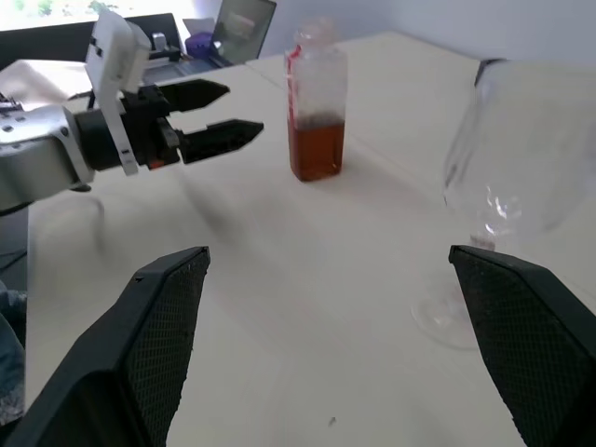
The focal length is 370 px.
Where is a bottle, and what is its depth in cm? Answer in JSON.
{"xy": [315, 65], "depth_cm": 31.4}
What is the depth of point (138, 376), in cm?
6.0
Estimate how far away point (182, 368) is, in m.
0.08
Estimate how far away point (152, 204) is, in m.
0.38
